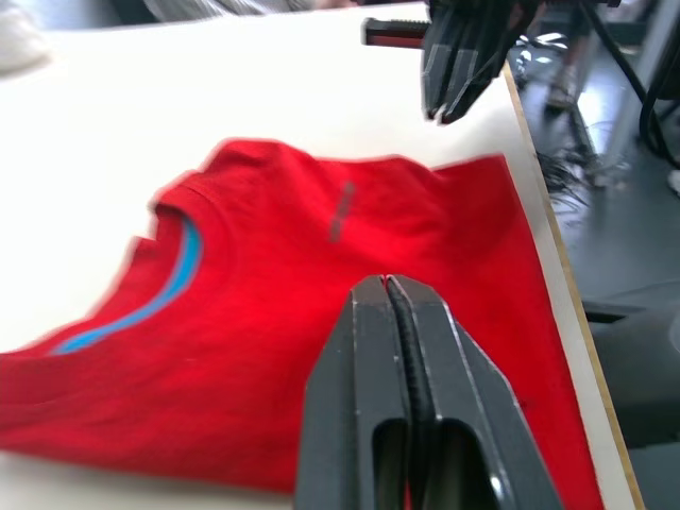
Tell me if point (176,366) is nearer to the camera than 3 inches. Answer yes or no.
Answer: No
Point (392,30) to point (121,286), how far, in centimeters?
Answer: 19.8
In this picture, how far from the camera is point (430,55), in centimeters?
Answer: 18.4
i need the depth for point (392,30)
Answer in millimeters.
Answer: 224
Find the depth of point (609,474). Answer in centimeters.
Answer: 14.0
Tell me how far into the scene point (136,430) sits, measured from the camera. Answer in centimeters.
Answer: 14.2
